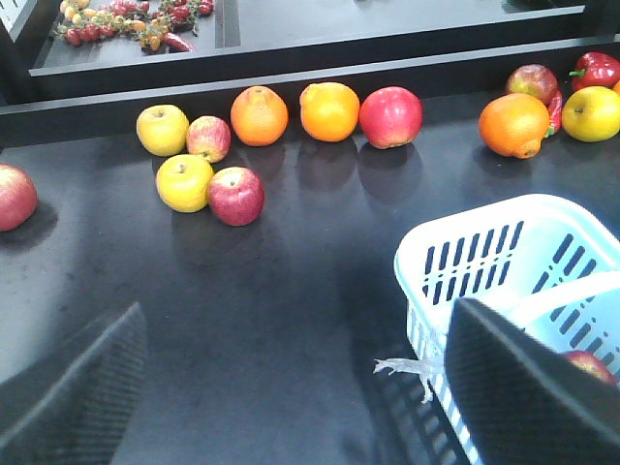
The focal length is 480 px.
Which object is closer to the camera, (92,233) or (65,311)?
(65,311)

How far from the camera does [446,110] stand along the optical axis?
2.670 feet

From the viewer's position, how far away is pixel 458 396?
4.52 inches

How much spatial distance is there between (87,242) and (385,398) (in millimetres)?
440

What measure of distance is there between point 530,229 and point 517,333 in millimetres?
437

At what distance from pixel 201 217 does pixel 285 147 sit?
0.187 meters

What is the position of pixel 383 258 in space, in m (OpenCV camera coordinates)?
(0.111, 0.057, 0.616)

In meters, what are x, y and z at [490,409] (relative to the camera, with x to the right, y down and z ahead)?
(0.039, 0.040, 0.098)

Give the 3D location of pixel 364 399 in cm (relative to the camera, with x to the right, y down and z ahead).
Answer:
(7.1, 19.3, 50.0)

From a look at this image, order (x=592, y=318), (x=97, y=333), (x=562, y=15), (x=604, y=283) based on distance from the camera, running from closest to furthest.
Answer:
(x=97, y=333) → (x=604, y=283) → (x=592, y=318) → (x=562, y=15)

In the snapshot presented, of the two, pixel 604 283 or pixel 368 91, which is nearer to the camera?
pixel 604 283

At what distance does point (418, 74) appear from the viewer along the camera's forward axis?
0.799 m

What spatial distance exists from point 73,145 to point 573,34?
2.977 ft

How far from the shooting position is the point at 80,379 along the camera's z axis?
0.086 m

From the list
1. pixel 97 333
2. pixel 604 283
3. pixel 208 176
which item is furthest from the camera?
pixel 208 176

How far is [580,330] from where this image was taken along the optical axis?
0.487m

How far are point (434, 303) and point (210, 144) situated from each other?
1.286 ft

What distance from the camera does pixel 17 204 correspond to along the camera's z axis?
0.656 metres

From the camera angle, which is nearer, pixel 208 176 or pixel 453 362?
pixel 453 362

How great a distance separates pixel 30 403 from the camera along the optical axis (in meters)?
0.076

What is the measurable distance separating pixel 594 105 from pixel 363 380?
51.1 centimetres

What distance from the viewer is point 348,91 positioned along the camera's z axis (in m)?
0.736

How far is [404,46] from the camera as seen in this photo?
87.4 cm
